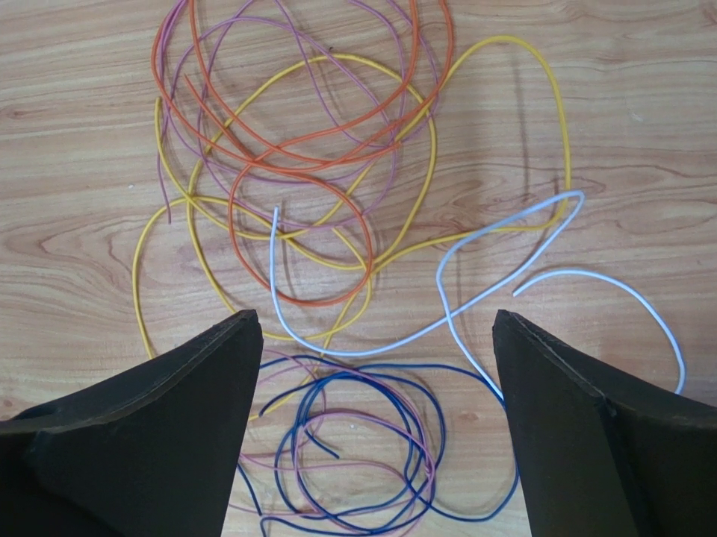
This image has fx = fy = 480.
<question>What's the extra depth of the point at column 354, row 443 beyond the point at column 654, row 54? (Unit: centimeters) Round it.</question>
<answer>by 8 cm</answer>
<question>I want to know how far the point at column 419, row 221 is from the point at column 497, row 458. (Unit: centimeters) Round it.</question>
<answer>About 14 cm, straight-line.</answer>
<question>In this picture, how far from the camera is the point at column 410, row 271? (Unit: centimeters) Round it.</question>
<answer>That's 24 cm.</answer>
<question>Give the depth of the point at column 419, row 221 relative to the camera. (Unit: centimeters) Round it.</question>
<answer>The camera is 23 cm from the point at column 419, row 221.</answer>
<question>From where this photo was taken, how far away is the point at column 497, row 458? (Unit: centimeters) Round it.</question>
<answer>The camera is 26 cm from the point at column 497, row 458.</answer>
